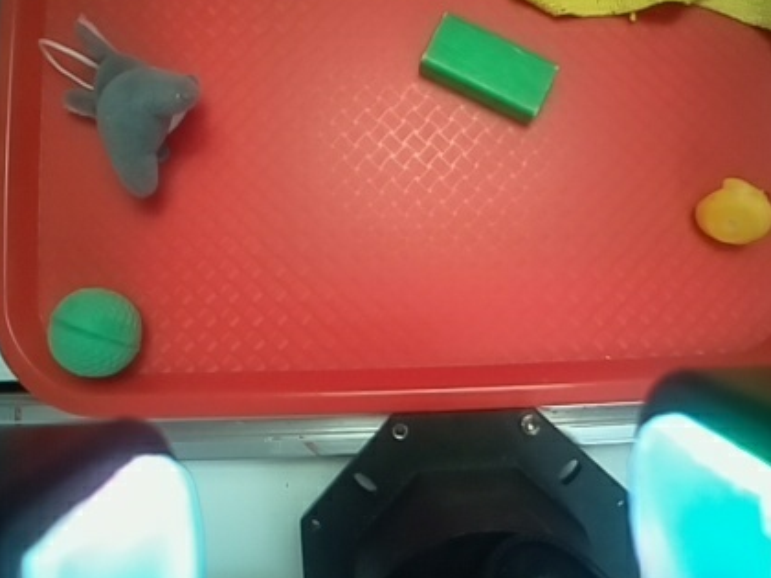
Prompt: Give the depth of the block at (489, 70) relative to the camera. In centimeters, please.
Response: 29.7 centimeters or so.

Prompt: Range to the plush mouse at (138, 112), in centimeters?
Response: I'd estimate 26.4 centimeters.

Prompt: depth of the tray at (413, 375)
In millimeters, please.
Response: It's roughly 290 millimeters from the lens.

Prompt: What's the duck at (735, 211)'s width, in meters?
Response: Maybe 0.033 meters.

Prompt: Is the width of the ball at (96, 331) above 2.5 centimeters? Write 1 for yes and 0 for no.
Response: 1

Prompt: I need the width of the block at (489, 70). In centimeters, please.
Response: Probably around 3.4 centimeters.

